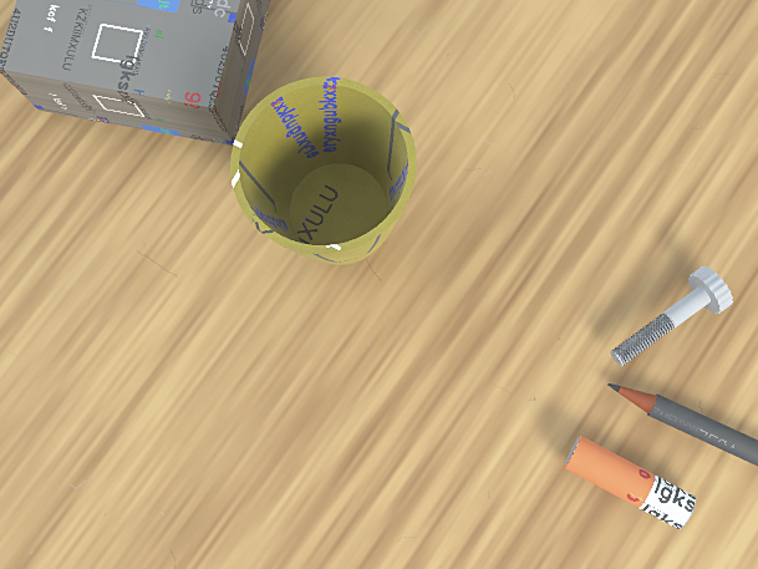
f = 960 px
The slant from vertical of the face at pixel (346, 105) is 9°.
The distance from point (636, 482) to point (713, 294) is 8.0 centimetres.
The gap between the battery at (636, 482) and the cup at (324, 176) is 10.8 centimetres.
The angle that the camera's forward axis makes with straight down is 13°.
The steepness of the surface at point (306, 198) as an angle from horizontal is 0°.
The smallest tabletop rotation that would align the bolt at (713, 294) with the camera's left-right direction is 35°.
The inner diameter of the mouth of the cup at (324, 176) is 6.0 centimetres.
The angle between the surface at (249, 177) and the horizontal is 81°.
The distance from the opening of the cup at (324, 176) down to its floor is 5.6 centimetres.
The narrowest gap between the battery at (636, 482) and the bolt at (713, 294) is 3.2 centimetres.
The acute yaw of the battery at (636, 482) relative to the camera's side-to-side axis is 29°.
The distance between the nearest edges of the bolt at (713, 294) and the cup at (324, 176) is 9.9 centimetres.
